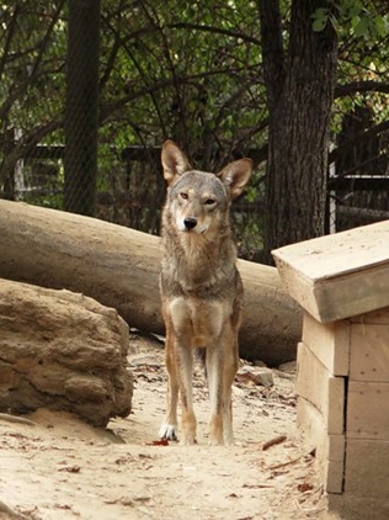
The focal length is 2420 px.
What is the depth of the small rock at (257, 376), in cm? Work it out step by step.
Endpoints: (236, 374), (274, 383)
Real size ≈ 32.2 cm
Size in pixels = √((274 - 236)² + (383 - 374)²) = 39 px
Distance = focal length · real size / size in pixels = 2420 · 32.2 / 39 = 1998.1 cm
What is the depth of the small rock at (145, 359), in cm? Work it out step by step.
Endpoints: (127, 361), (163, 358)
Real size ≈ 29.9 cm
Size in pixels = √((163 - 127)² + (361 - 358)²) = 36 px
Distance = focal length · real size / size in pixels = 2420 · 29.9 / 36 = 2009.9 cm
